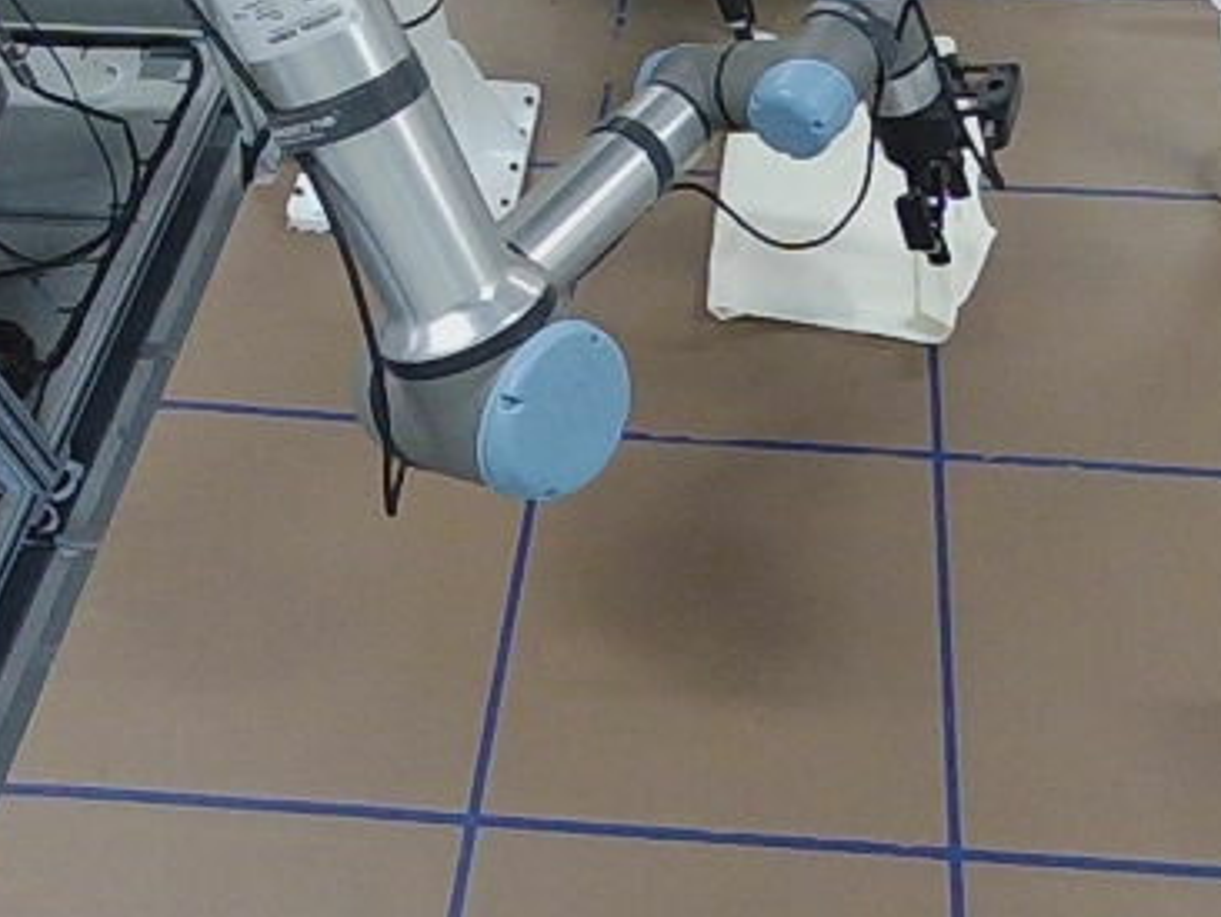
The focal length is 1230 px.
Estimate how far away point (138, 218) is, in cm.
244.0
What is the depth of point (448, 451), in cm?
78.6
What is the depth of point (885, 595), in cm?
114.7
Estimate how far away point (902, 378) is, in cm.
130.0
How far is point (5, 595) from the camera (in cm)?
201.9
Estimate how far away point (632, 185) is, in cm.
99.1
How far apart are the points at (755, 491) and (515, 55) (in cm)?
75.2
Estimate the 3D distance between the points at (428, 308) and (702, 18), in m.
1.068
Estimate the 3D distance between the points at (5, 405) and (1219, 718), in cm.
187.8
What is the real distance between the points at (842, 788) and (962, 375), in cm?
47.9
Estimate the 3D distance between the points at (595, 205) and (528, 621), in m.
0.389
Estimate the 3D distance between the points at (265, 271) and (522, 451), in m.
0.772
